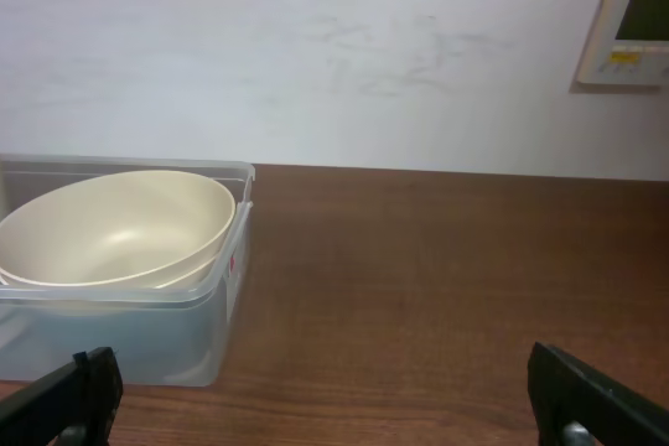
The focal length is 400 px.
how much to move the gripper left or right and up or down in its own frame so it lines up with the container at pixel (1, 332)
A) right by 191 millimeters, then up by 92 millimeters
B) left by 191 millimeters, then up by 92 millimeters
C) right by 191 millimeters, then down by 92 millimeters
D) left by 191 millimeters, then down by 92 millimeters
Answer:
D) left by 191 millimeters, then down by 92 millimeters
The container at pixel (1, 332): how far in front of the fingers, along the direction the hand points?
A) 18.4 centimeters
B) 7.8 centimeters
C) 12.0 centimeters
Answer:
C) 12.0 centimeters
